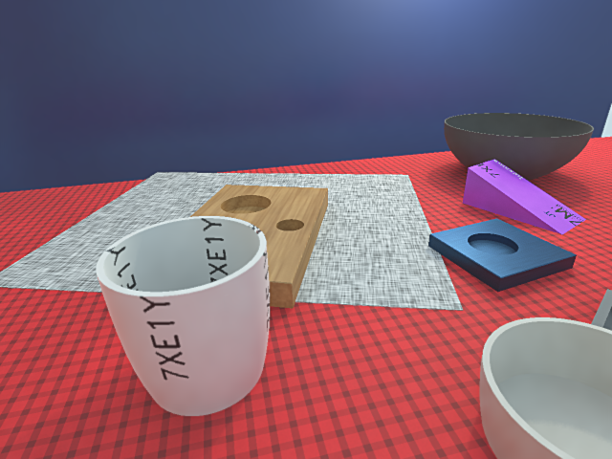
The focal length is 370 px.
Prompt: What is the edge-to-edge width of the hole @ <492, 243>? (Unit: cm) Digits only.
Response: 3.5

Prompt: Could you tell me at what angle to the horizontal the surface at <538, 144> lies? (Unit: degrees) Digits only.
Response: 84

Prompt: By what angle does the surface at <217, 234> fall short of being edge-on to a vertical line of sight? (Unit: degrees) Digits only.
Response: 0

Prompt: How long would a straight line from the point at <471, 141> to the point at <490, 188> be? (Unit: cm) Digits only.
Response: 8.2

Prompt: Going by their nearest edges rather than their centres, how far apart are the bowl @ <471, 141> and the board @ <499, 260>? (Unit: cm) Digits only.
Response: 11.2

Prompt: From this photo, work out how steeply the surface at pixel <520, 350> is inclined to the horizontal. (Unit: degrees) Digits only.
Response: 81

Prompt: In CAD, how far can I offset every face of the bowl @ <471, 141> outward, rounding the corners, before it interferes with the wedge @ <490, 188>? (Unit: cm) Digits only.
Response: 1.0

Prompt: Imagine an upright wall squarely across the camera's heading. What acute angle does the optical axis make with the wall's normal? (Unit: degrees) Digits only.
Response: 26

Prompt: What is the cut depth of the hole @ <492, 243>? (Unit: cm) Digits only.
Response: 0.6

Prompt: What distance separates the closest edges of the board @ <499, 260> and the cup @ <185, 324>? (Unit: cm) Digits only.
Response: 15.4

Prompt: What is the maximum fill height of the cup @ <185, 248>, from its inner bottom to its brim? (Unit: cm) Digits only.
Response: 6.6

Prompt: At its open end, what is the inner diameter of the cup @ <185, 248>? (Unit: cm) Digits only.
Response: 6.6

